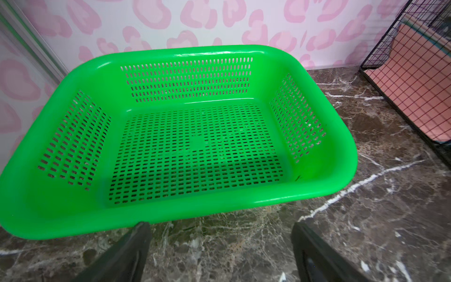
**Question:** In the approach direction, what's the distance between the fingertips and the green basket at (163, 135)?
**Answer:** approx. 21 centimeters

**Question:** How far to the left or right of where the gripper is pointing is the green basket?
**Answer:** 11 centimeters to the left

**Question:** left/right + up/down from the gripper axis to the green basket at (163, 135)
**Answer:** 11 centimeters to the left; 4 centimeters down

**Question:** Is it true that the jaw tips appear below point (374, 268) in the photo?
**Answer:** no

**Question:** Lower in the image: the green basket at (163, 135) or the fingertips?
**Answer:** the fingertips

